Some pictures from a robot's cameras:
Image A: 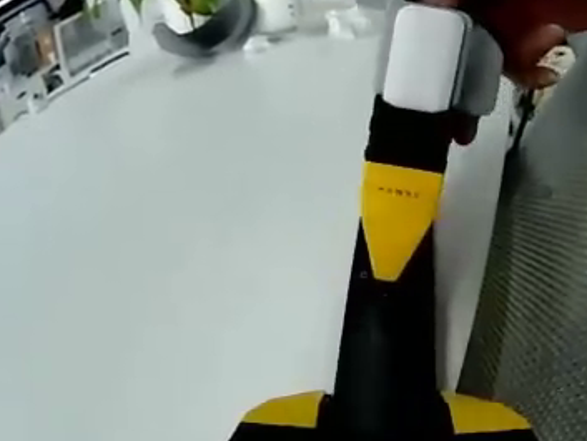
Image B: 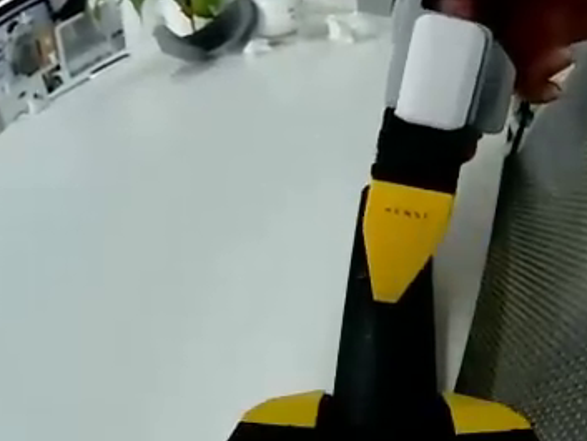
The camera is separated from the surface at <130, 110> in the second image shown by 0.432 m.
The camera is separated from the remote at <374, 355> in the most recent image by 0.112 m.
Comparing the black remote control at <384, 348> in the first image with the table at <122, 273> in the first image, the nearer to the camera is the black remote control.
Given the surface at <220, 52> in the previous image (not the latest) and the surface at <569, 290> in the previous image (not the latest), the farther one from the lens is the surface at <220, 52> in the previous image (not the latest).
